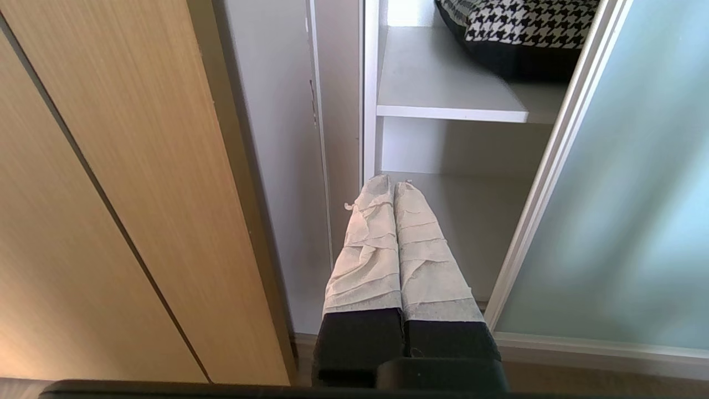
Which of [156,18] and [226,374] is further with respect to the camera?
[226,374]

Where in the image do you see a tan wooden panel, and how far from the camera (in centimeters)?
(111, 193), 46.2 centimeters

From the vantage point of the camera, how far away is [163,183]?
434 mm

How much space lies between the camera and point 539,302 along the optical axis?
674 millimetres

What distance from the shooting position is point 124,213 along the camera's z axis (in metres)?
0.483

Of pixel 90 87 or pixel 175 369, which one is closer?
pixel 90 87

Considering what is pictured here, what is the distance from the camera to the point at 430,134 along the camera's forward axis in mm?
1018

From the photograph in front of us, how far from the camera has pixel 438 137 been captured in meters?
1.022

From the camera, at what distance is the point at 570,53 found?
550 mm

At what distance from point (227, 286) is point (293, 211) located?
14.5 centimetres

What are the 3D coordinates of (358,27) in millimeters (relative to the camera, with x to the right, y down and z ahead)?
(5, -195, 396)

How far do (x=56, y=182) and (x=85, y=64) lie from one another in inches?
7.15

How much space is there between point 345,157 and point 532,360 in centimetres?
62.4

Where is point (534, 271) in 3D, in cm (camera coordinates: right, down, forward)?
(30.9, 11.1, 62.0)

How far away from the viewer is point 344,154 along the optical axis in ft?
1.618

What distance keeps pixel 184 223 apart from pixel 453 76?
0.489 metres

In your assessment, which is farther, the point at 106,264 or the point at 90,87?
the point at 106,264

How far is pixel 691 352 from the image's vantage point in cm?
73.5
